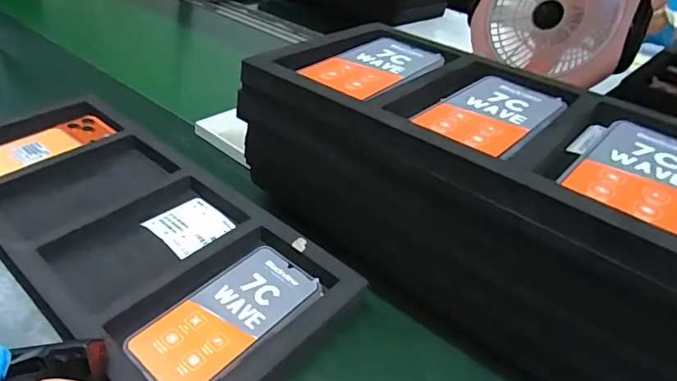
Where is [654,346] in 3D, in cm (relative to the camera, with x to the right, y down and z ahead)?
(19.2, 9.8, 30.9)

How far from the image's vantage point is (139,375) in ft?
1.009

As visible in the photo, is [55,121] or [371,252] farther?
[55,121]

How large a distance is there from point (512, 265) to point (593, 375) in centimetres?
9.4

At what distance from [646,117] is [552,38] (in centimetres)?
45.9

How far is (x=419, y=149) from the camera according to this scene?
0.343m

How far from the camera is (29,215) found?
425mm

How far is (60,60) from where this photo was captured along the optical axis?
0.775 m

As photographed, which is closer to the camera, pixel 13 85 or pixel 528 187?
pixel 528 187

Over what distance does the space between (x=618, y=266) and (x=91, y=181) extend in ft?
1.647

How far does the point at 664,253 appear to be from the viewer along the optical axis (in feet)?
0.923

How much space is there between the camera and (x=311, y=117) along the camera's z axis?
392mm

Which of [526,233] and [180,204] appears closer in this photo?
[526,233]

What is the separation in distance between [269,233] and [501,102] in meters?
0.243

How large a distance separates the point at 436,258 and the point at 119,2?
108.9 cm

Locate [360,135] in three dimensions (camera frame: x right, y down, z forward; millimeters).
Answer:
(15, -42, 371)

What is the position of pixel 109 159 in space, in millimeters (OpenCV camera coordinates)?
(-285, -39, 535)

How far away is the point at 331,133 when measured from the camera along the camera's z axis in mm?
389

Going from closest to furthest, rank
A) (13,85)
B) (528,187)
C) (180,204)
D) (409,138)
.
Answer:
(528,187) < (409,138) < (180,204) < (13,85)

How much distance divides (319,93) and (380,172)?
0.082 metres

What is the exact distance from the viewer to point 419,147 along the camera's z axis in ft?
1.123

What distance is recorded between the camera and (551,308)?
342 millimetres

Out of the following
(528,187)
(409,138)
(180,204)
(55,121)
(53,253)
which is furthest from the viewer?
(55,121)
